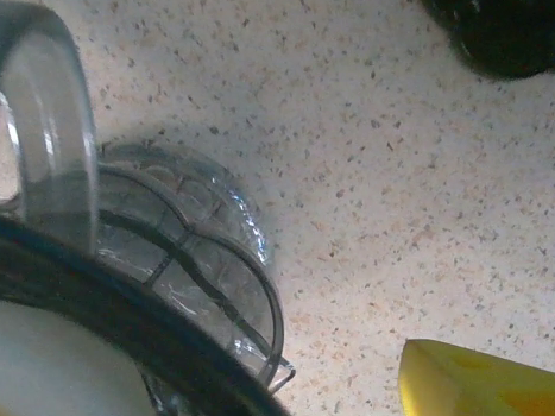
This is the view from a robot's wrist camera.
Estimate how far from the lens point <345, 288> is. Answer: about 21.8 centimeters
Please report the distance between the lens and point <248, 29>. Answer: about 19.8 centimeters
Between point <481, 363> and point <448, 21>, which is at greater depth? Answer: point <448, 21>
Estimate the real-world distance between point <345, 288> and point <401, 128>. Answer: about 7.6 centimeters
